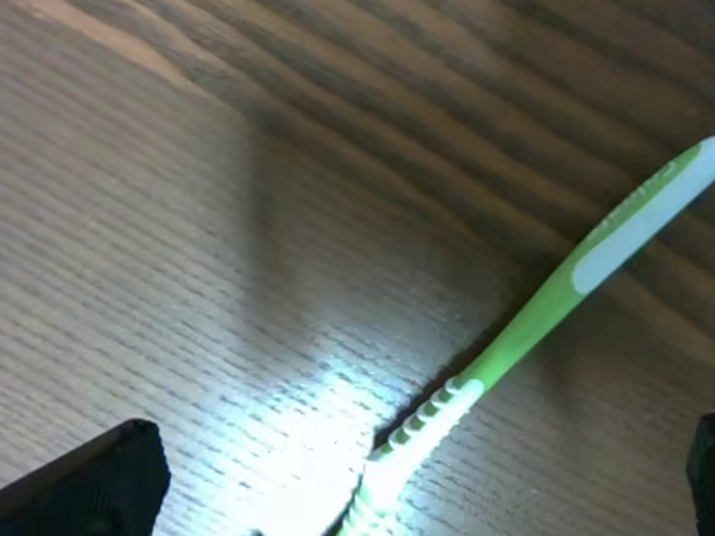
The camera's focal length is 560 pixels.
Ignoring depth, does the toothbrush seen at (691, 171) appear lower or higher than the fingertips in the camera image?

higher

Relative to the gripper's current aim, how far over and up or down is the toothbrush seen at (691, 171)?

right by 2.5 inches and up by 1.3 inches

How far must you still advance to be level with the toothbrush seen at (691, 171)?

roughly 2.0 inches

